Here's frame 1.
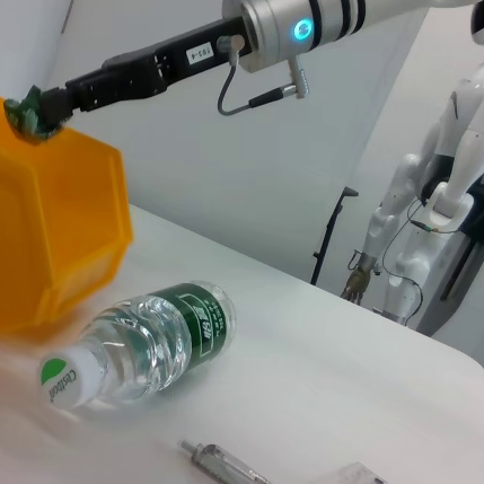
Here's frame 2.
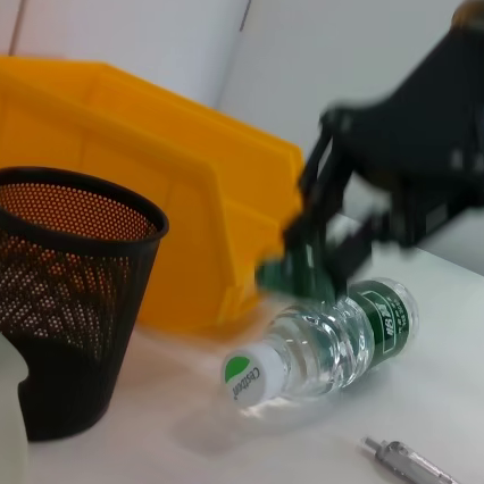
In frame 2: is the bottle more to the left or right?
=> right
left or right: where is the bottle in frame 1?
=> left
